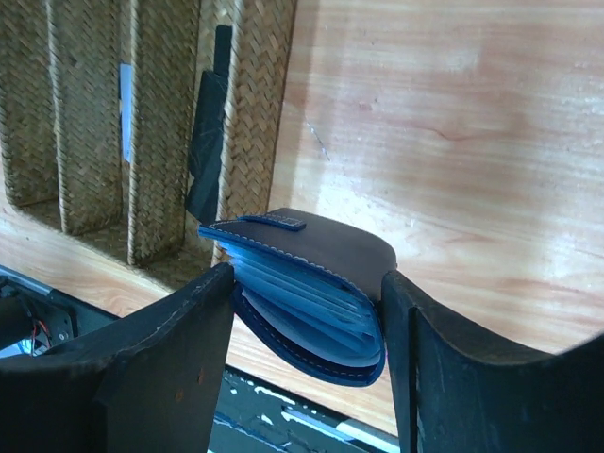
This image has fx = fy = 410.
Q1. What is the distance between the camera and the spot at pixel <562, 79>? (Unit: millimetres)
A1. roughly 212 millimetres

Q2. Distance of the spot at pixel <483, 269> from the lens? (Unit: millimetres)
A2. roughly 261 millimetres

Q3. Depth check: which is nearer the camera, the spot at pixel <566, 375> or the spot at pixel <431, 276>?
A3. the spot at pixel <566, 375>

Q4. Measure the spot at pixel <483, 269> to the spot at pixel <0, 42>, straight line. (Unit: millimetres)
A4. roughly 426 millimetres

Q5. camera to the spot at pixel <284, 22> distance pls
(Unit: millimetres)
A5. roughly 271 millimetres

Q6. Could you estimate how far the spot at pixel <570, 325> is from the camera? (Unit: millimetres)
A6. roughly 244 millimetres

